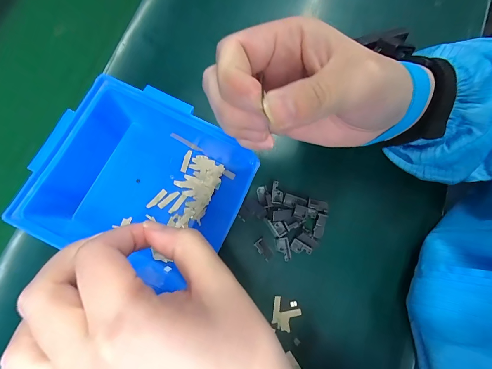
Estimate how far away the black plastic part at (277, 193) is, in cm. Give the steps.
Edges: (277, 181), (275, 203)
Actual size ≈ 2.1 cm
Size in pixels = √((277 - 275)² + (203 - 181)²) = 22 px
Focal length ≈ 270 px
Distance from the camera = focal length · actual size / size in pixels = 270 · 2.1 / 22 = 25.8 cm
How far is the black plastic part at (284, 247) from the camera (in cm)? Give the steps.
Edges: (281, 237), (285, 261)
Actual size ≈ 2.2 cm
Size in pixels = √((285 - 281)² + (261 - 237)²) = 24 px
Distance from the camera = focal length · actual size / size in pixels = 270 · 2.2 / 24 = 24.8 cm
